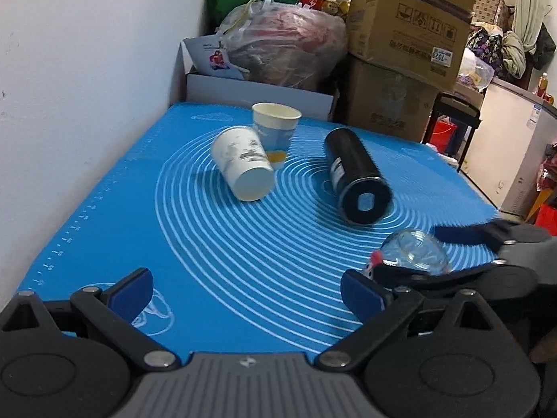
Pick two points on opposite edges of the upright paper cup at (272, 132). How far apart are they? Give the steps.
True span ≈ 5.6 cm
Endpoints: (253, 125), (291, 140)
Span in the image = √((291 - 253)² + (140 - 125)²) = 41 px
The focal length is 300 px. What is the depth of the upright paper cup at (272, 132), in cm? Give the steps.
Distance = focal length × true span / span in the image = 300 × 5.6 / 41 = 41.0 cm
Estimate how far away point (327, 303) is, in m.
0.236
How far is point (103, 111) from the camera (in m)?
0.348
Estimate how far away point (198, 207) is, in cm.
32.7
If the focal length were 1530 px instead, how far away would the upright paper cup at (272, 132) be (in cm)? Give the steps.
Distance = focal length × true span / span in the image = 1530 × 5.6 / 41 = 209.0 cm
